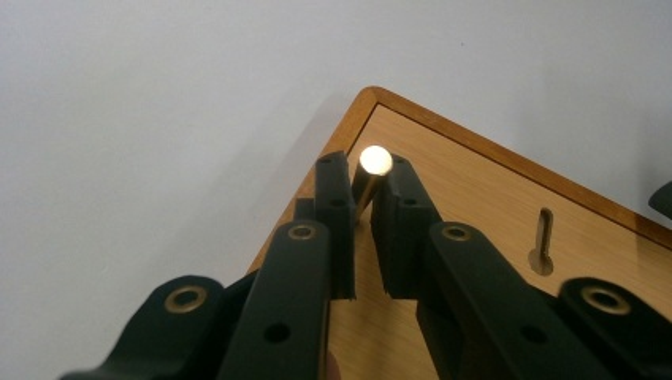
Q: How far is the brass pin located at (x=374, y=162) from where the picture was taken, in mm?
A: 95
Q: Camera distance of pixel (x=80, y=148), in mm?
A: 124
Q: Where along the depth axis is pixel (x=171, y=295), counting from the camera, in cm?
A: 6.0
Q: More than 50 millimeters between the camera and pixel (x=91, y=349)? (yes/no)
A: yes
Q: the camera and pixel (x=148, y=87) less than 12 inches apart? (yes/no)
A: yes
